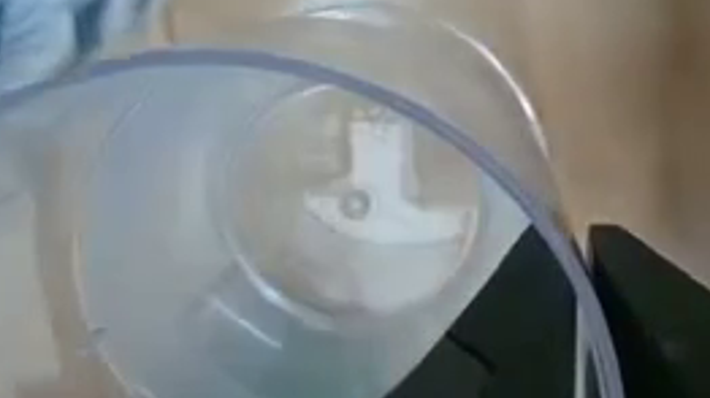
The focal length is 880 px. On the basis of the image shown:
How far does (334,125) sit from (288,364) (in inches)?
1.96

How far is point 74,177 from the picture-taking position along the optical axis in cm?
19.3

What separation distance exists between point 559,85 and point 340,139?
0.059 meters

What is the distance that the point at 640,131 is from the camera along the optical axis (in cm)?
21.3

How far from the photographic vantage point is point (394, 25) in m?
0.216

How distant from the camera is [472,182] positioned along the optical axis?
19.0cm

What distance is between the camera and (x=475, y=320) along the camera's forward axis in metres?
0.078

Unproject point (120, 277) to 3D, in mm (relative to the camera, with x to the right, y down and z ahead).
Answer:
(-47, 15, 194)

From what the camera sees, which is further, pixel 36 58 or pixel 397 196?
pixel 397 196

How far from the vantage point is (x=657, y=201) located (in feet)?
0.712

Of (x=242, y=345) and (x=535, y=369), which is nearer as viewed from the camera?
(x=535, y=369)

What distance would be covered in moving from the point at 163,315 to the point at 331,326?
0.034 meters

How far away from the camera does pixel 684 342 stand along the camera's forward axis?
0.236ft

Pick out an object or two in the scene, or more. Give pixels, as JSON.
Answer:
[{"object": "clear glass cup", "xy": [199, 291]}]

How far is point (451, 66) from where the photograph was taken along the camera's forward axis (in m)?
0.216

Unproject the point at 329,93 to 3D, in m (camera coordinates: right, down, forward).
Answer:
(-0.005, -0.023, 0.192)
